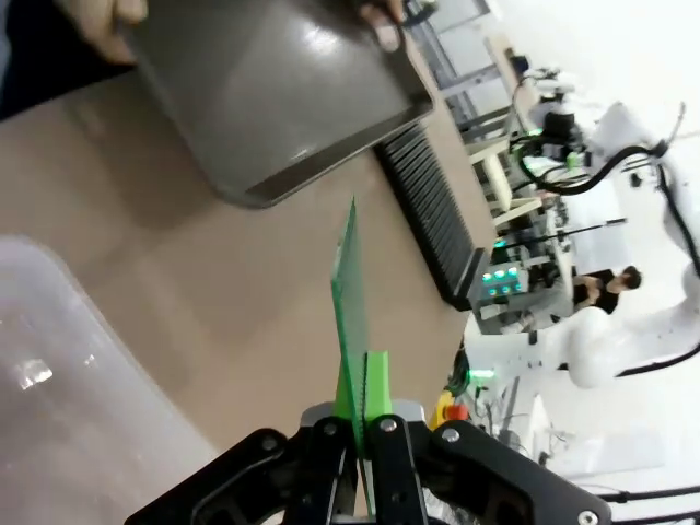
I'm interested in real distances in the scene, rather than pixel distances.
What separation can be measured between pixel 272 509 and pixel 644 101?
14.255ft

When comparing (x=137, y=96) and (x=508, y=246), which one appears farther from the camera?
(x=508, y=246)

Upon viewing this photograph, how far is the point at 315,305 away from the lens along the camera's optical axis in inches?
17.09

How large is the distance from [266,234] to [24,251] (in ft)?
0.879

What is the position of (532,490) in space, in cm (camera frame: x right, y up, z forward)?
(4.1, -5.0, 7.3)

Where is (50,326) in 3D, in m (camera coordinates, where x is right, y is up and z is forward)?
(-0.170, -0.033, 0.178)

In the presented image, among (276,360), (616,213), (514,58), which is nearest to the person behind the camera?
(276,360)

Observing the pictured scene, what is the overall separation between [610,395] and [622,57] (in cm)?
312.5

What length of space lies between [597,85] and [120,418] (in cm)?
420.8

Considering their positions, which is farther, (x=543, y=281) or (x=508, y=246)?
(x=543, y=281)

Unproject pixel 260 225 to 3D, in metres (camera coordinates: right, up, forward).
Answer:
(-0.090, 0.043, 0.392)

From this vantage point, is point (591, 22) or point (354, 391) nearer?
point (354, 391)

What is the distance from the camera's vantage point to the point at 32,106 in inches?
8.48

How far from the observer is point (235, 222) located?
367 millimetres

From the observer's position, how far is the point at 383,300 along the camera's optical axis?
0.540 metres

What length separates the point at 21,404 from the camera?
0.184 meters

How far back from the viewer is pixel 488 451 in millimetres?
88

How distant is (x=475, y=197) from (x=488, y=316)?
2524 millimetres

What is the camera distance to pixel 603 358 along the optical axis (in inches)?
29.27

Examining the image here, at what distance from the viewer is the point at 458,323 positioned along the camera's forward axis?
72.4cm

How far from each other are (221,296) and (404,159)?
402 millimetres

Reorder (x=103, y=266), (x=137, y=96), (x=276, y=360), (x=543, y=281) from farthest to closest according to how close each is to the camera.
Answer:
(x=543, y=281) > (x=276, y=360) > (x=137, y=96) > (x=103, y=266)

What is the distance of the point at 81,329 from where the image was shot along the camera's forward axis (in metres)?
0.171
